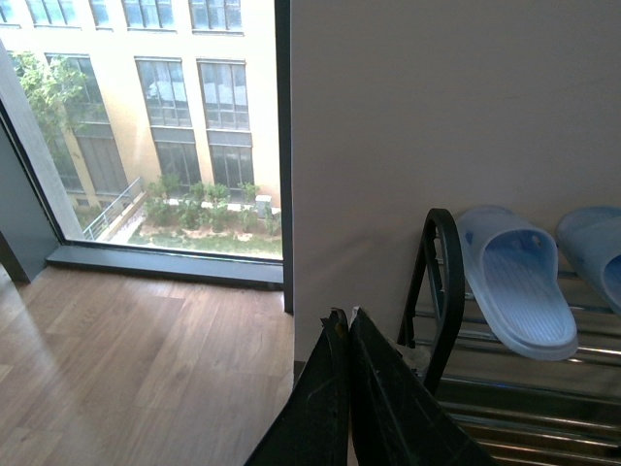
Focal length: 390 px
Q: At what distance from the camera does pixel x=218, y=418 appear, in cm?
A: 79 cm
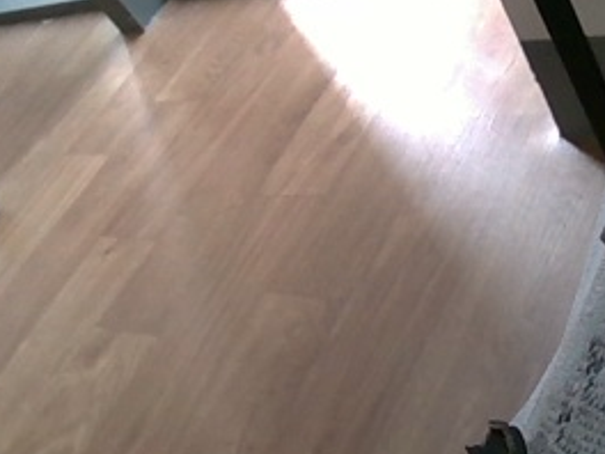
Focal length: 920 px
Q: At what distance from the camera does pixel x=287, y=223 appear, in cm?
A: 105 cm
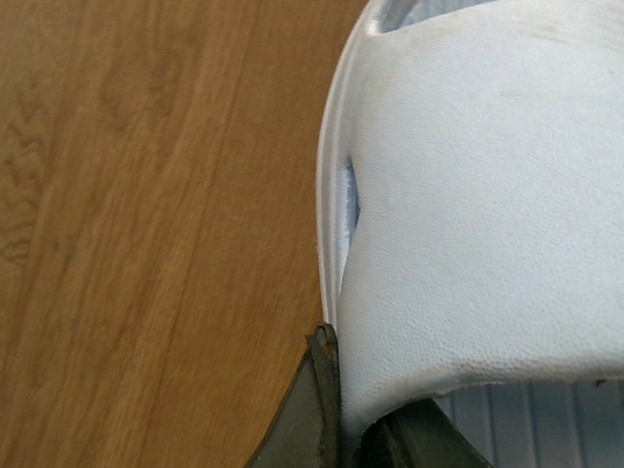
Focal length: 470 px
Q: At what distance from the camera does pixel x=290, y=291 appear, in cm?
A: 17 cm
